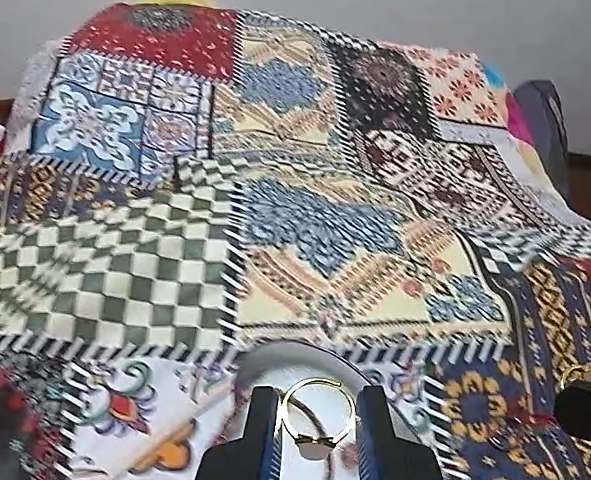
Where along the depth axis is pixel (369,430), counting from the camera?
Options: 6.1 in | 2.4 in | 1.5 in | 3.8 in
3.8 in
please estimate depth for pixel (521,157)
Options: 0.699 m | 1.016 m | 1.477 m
0.699 m
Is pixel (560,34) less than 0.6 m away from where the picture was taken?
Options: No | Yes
No
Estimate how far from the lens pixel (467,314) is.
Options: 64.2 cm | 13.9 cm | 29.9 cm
29.9 cm
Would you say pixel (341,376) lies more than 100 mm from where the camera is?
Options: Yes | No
Yes
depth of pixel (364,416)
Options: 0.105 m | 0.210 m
0.105 m
